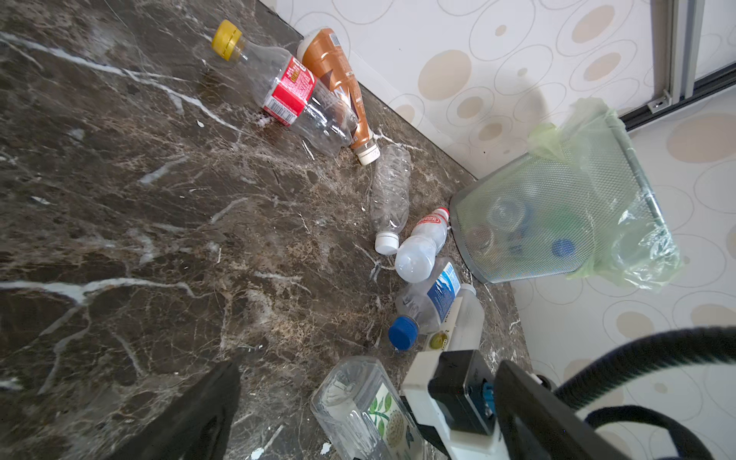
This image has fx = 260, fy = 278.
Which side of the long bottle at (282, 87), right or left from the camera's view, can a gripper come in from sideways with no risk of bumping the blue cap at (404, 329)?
left
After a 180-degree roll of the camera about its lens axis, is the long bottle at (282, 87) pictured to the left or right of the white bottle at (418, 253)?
right
